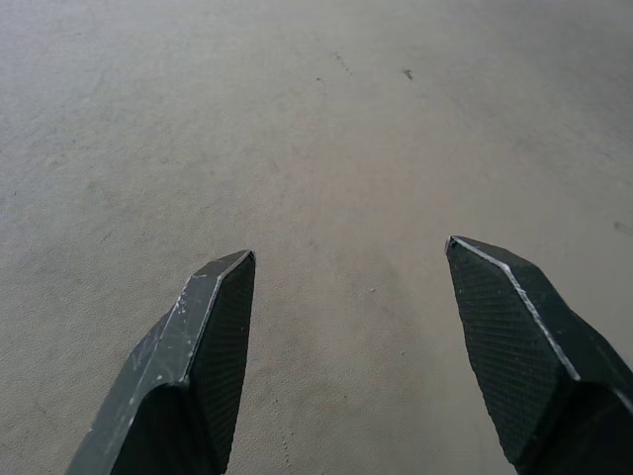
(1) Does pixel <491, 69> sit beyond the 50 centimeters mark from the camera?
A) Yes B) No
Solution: B
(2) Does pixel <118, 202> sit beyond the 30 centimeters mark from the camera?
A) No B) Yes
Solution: A
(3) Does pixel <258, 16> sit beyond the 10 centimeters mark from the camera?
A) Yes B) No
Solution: A
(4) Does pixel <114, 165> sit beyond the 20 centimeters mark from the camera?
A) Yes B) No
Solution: B
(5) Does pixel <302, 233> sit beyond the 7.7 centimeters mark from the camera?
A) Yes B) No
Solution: A
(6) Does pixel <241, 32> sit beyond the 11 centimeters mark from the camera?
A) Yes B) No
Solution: A
